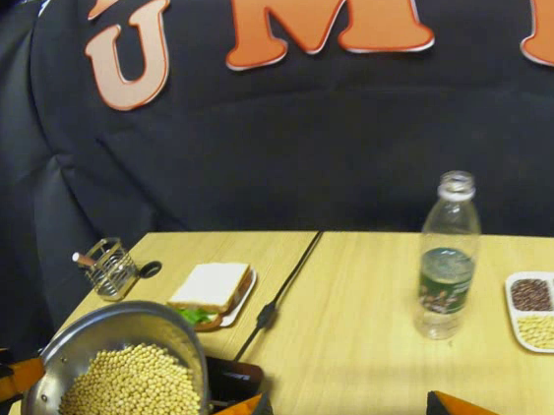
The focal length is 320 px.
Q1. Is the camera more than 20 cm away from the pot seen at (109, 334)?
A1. Yep

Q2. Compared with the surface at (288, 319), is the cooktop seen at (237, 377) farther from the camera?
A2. Nope

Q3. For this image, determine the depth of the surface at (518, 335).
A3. 27.3 cm

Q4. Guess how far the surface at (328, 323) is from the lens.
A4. 42.3 cm

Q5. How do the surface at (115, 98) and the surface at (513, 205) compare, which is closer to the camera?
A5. The surface at (513, 205)

